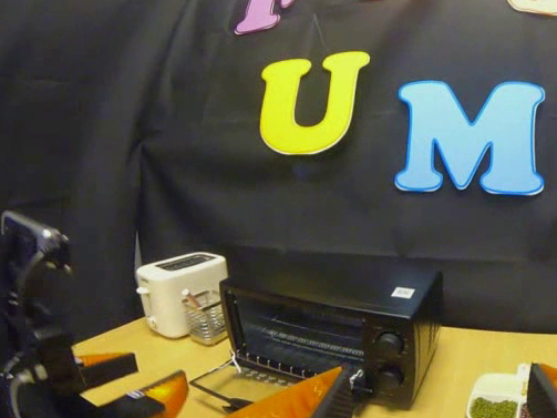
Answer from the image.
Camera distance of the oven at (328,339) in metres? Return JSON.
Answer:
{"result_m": 0.616}
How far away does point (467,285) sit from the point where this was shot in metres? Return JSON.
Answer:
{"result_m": 0.680}
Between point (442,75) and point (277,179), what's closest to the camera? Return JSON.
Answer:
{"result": "point (442,75)"}
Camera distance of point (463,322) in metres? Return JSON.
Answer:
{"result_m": 0.682}
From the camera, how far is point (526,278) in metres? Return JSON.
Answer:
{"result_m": 0.603}
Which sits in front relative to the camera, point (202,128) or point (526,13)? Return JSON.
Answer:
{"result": "point (526,13)"}
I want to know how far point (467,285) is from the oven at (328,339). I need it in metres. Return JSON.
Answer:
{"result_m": 0.342}
